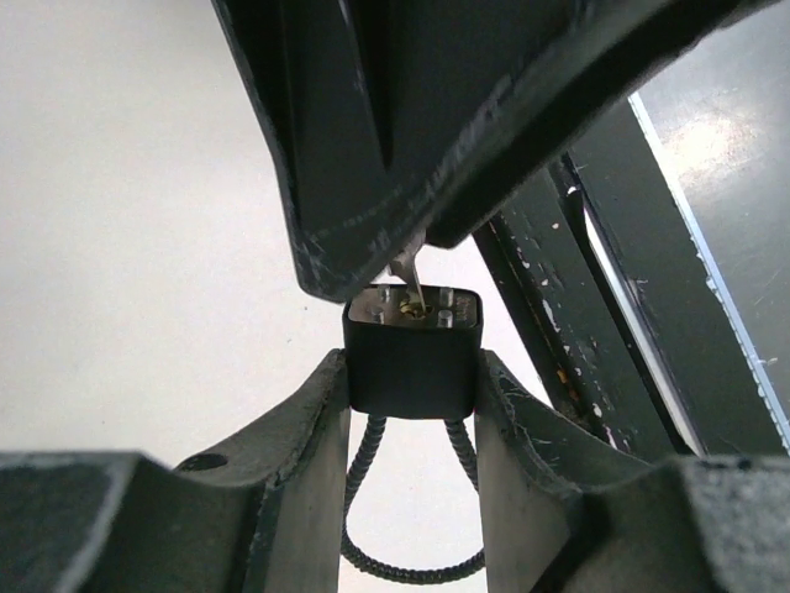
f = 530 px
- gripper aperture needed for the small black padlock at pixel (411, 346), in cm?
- Around 3 centimetres
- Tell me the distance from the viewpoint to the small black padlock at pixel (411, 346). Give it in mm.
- Around 126 millimetres
